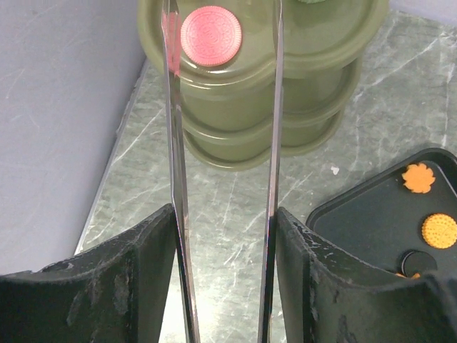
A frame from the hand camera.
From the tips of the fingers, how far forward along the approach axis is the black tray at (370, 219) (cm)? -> Approximately 15.1 centimeters.
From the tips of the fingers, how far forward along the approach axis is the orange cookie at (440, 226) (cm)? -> Approximately 13.5 centimeters.
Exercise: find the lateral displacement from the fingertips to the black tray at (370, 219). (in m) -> 0.197 meters right.
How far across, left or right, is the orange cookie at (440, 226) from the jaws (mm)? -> 289 millimeters right.
